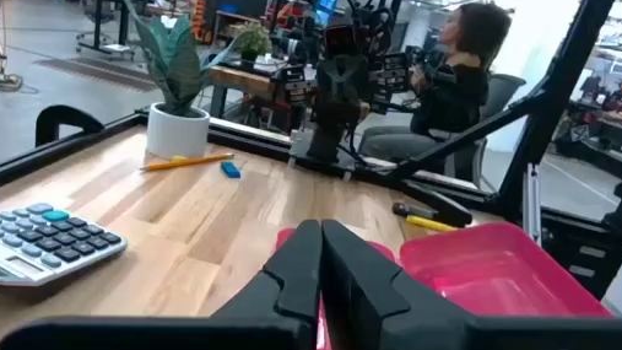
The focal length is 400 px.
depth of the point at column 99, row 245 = 36.5 centimeters
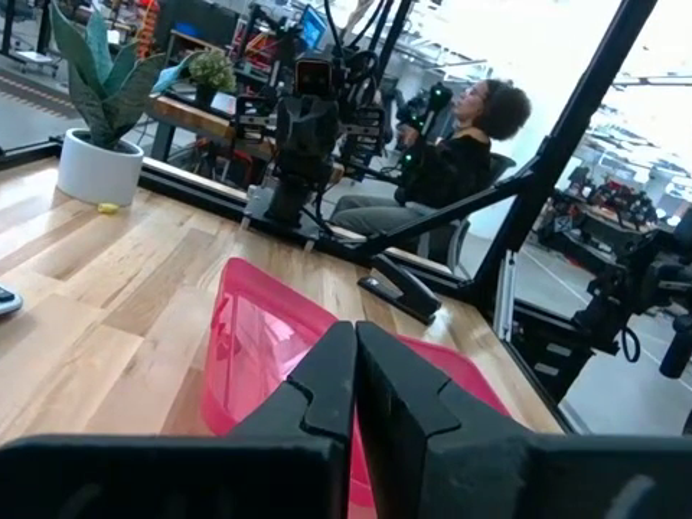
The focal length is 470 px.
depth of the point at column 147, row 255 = 53.6 centimeters
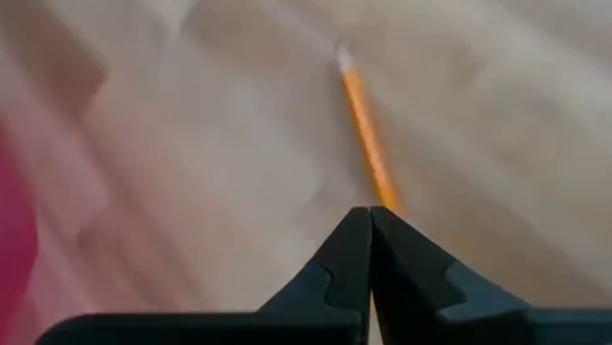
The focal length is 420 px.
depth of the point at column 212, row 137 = 19.7 centimeters
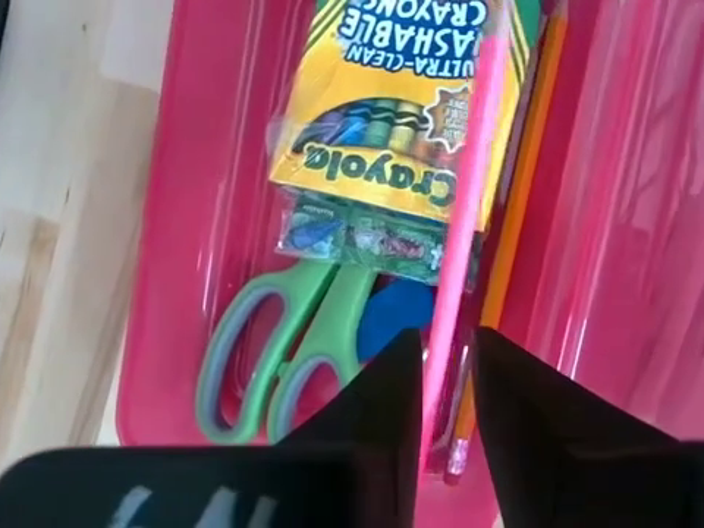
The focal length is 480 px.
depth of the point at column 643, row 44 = 15.1 centimeters
